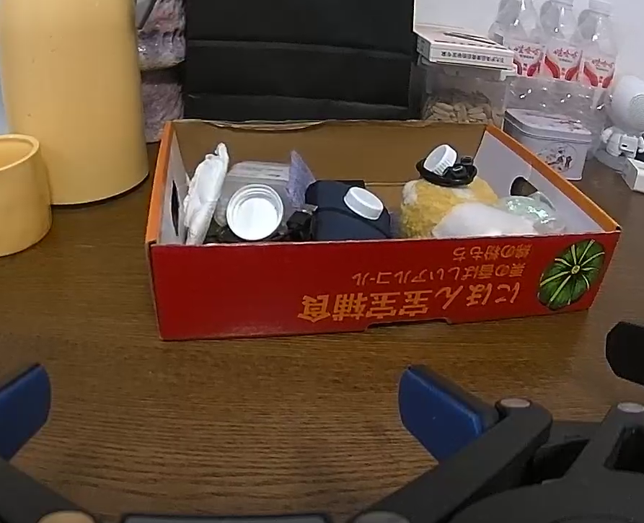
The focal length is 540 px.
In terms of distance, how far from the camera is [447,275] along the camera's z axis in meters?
0.33

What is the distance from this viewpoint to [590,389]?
315 millimetres

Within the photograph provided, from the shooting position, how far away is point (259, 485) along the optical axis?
0.24 m

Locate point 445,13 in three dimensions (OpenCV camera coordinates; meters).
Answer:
(0.175, -0.323, 0.646)

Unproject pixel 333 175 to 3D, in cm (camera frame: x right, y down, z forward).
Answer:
(1.2, -8.5, 53.2)

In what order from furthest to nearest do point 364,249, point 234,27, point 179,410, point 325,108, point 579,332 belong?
point 325,108 > point 234,27 > point 579,332 > point 364,249 > point 179,410

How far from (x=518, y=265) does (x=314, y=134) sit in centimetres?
24.6

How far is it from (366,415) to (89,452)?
150 mm

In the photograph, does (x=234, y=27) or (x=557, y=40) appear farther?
(x=557, y=40)

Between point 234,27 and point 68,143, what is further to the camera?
point 234,27

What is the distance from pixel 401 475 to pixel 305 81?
455 millimetres

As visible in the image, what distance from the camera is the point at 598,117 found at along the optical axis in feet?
2.24

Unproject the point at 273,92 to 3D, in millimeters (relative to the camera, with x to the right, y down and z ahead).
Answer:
(-52, -192, 589)

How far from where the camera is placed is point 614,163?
688 mm

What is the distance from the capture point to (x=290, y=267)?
0.31 meters

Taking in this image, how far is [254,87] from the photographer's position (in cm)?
58.5

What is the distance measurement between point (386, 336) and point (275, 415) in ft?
0.32

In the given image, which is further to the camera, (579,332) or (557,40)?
(557,40)

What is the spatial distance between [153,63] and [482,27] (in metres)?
0.43

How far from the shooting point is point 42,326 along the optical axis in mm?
321

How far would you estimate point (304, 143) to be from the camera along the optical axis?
1.664 ft

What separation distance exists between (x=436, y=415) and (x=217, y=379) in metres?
0.20

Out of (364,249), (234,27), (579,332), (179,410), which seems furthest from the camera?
(234,27)
